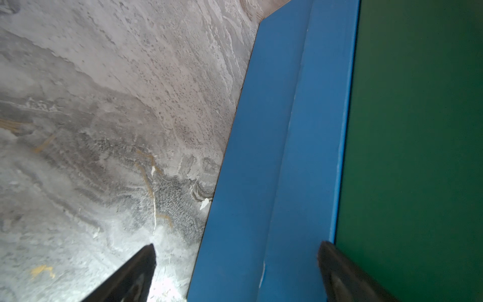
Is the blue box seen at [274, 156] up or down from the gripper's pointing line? up
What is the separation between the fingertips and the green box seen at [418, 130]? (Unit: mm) ~114 mm
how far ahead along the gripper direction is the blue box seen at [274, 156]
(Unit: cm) ~6.5 cm
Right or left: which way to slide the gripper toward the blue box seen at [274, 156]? right
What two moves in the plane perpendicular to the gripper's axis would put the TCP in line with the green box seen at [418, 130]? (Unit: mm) right: 96 mm / up: 58 mm
